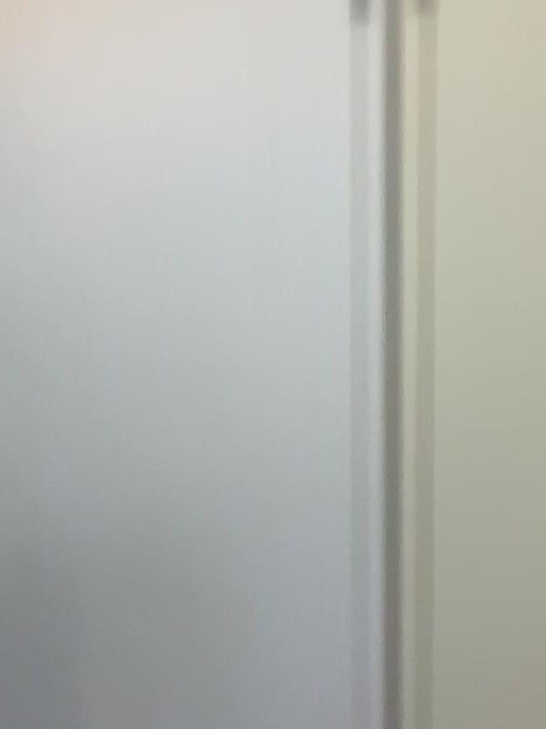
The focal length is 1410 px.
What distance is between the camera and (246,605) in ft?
3.60

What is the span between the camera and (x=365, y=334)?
38.2 inches

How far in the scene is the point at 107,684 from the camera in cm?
135

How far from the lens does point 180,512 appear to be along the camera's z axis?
1.19 metres

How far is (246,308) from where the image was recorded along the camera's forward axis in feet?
3.50

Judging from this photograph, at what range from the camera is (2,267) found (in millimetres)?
1505

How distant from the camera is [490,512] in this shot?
86 cm

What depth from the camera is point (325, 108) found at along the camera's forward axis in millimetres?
981

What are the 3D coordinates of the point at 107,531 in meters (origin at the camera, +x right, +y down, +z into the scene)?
(-0.15, 0.15, 1.32)

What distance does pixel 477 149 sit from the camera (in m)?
0.84
